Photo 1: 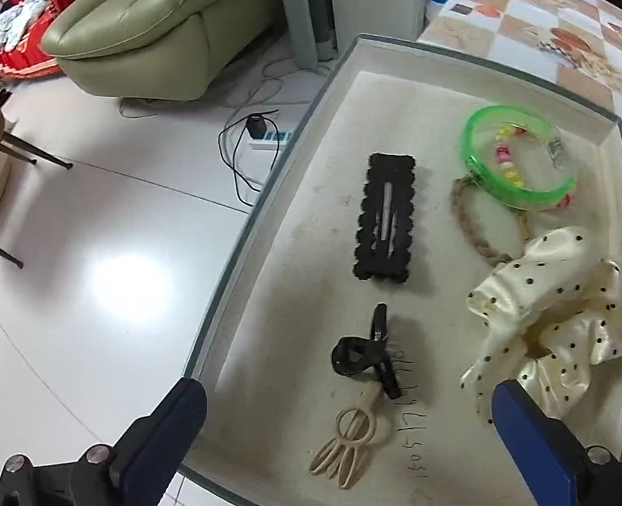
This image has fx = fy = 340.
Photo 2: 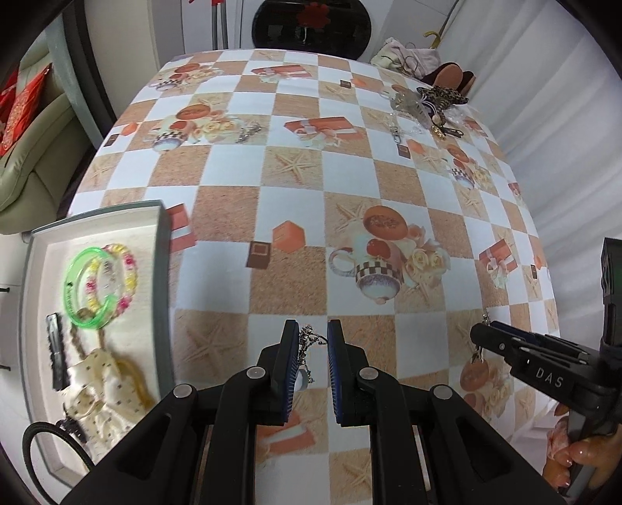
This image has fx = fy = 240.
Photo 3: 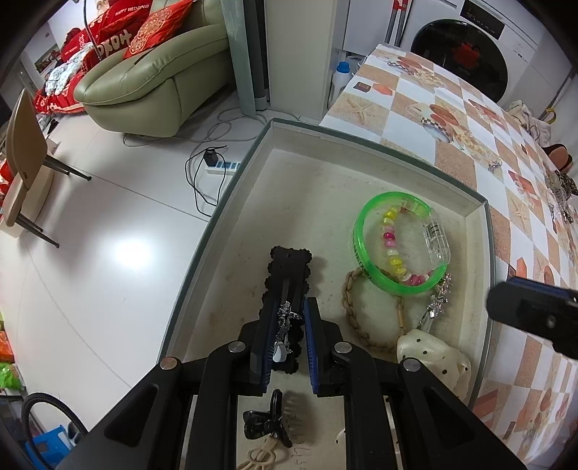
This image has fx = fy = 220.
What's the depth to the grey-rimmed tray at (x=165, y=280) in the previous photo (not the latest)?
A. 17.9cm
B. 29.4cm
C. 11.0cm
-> A.
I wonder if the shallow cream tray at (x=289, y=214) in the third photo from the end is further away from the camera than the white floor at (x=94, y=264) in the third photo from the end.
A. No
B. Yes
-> A.
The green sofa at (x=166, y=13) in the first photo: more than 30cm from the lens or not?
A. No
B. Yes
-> B.
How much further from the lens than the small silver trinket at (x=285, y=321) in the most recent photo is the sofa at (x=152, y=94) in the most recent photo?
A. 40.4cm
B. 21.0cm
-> A.
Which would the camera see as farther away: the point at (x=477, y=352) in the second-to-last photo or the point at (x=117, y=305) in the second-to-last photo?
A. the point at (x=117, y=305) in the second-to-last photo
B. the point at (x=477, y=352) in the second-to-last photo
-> B.
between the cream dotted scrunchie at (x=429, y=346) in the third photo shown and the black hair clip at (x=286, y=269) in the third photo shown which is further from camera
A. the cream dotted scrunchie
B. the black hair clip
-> B.
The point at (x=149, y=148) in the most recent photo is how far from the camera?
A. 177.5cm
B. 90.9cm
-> B.
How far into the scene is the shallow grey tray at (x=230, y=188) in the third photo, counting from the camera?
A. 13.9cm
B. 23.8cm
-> A.
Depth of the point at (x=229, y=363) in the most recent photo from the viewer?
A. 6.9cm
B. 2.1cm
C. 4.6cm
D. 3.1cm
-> A.
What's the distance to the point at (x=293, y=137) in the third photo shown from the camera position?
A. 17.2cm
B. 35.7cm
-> A.
